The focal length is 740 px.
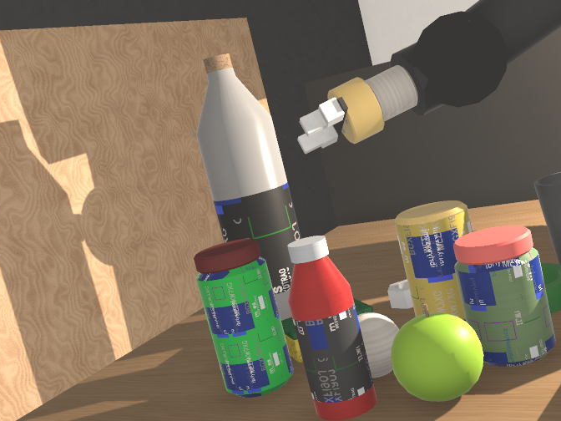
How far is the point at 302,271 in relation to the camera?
1.852 feet

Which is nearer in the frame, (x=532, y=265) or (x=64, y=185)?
(x=532, y=265)

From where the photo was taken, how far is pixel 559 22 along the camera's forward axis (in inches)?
33.06

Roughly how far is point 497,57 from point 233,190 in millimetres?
340

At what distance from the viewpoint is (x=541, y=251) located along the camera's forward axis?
883 mm

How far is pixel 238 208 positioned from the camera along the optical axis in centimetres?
82.2

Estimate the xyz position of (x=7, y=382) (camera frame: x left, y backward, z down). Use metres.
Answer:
(0.312, -0.862, 0.197)

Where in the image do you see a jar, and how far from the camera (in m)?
(504, 295), 0.570 m

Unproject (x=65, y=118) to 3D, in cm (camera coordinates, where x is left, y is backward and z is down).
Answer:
(28.1, -98.4, -12.1)

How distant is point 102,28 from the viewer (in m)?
1.06

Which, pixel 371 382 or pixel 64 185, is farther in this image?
pixel 64 185

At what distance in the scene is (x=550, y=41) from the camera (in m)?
1.12

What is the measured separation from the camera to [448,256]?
63.5cm

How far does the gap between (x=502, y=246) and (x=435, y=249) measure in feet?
0.26

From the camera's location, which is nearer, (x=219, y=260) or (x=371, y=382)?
(x=371, y=382)

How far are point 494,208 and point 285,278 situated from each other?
494 millimetres

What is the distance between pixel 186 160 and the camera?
3.862 feet

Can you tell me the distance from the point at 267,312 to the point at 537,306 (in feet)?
0.74
